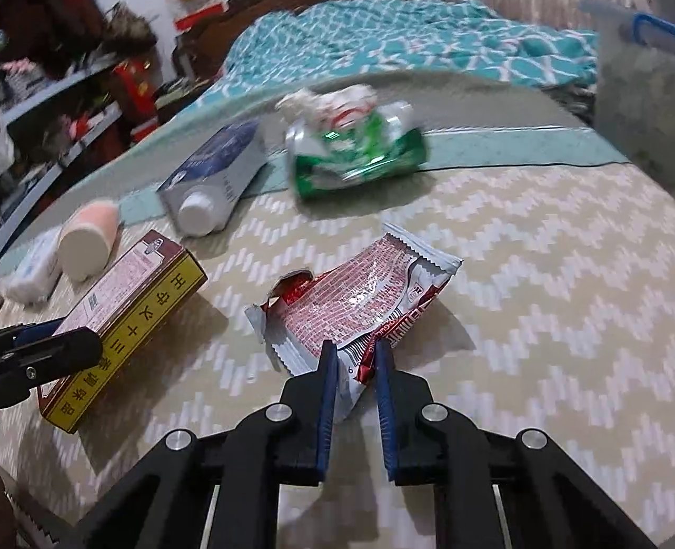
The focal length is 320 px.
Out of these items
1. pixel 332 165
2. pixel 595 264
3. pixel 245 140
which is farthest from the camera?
pixel 245 140

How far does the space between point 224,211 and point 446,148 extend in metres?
0.198

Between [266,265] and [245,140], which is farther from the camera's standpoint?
[245,140]

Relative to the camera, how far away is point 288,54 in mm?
1155

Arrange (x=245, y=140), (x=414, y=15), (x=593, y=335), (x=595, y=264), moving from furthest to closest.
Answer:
(x=414, y=15) → (x=245, y=140) → (x=595, y=264) → (x=593, y=335)

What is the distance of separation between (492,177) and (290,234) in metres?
0.156

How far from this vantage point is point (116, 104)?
1.535 m

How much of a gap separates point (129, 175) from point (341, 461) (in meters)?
0.544

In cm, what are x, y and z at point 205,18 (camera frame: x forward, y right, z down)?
(157.9, -93.8, -174.6)

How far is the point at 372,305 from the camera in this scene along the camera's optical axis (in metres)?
0.137

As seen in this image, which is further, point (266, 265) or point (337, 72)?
point (337, 72)

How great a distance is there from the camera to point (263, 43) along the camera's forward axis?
1.497 m

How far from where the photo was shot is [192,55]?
1.723 meters

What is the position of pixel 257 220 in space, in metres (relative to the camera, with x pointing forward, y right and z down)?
(0.237, -0.060, -0.040)

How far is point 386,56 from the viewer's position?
591 millimetres

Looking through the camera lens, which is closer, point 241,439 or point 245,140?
point 241,439

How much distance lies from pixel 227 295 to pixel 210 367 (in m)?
0.049

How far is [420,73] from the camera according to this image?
416 millimetres

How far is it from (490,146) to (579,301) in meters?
0.184

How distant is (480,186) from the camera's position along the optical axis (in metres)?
0.215

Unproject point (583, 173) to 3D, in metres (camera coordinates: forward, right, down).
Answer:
(0.206, 0.205, -0.086)

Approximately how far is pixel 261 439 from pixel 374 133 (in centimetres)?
20.2

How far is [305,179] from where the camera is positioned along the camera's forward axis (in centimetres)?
20.5
